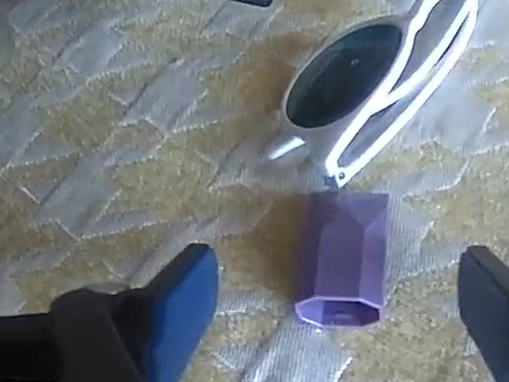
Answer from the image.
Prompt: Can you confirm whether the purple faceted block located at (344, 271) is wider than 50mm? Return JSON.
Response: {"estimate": false}

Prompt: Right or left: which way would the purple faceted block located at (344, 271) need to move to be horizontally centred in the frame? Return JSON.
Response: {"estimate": "left"}

